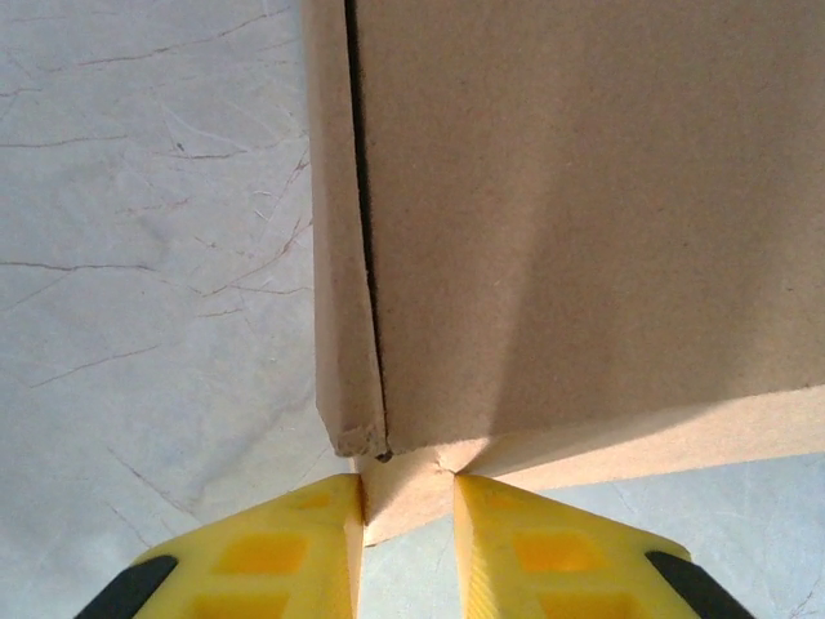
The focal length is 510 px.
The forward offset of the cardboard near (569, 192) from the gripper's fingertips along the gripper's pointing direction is 0.7 cm.
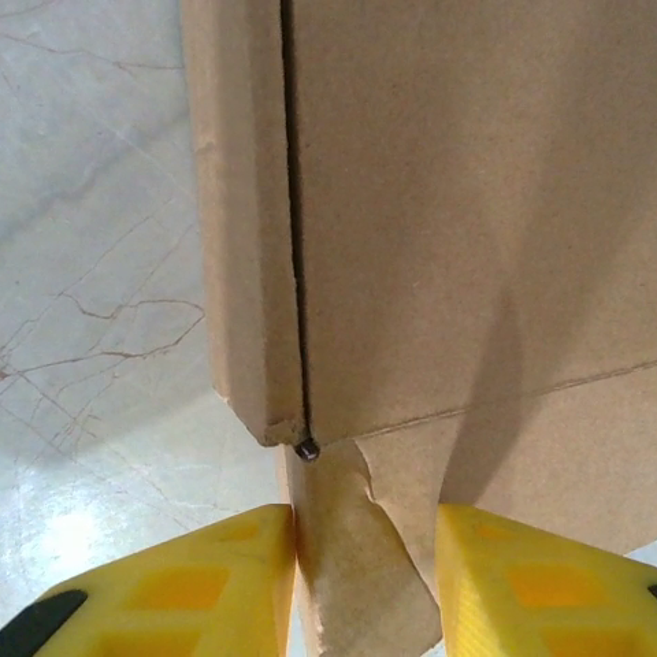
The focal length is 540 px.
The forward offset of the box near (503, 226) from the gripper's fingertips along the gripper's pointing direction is 1.2 cm.
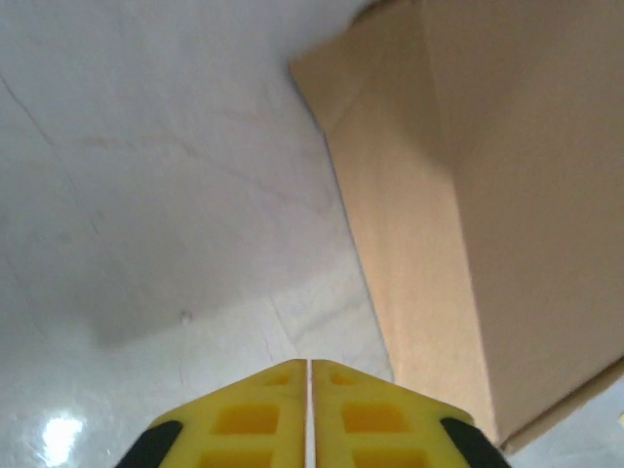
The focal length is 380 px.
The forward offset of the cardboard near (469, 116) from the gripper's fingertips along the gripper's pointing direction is 4.3 cm.
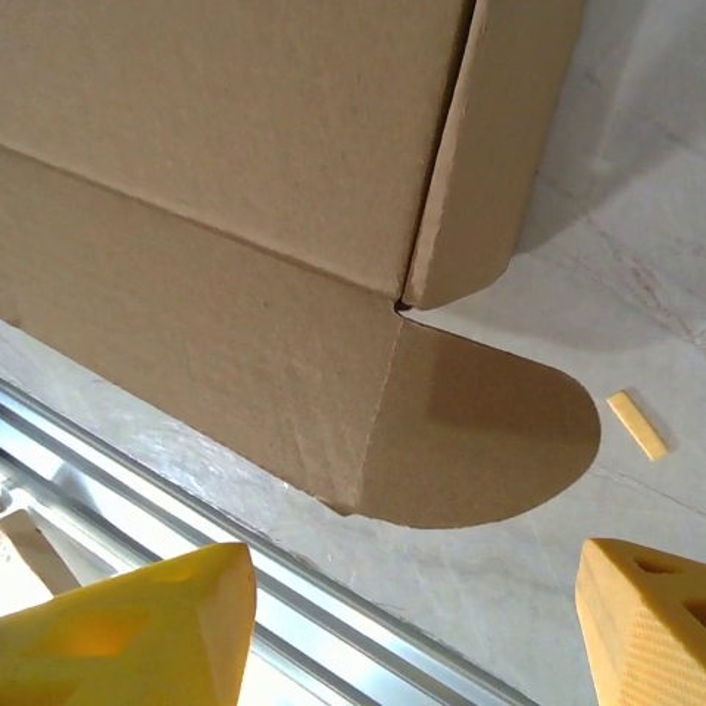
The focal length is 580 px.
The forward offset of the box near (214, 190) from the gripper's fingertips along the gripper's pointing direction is 6.0 cm.
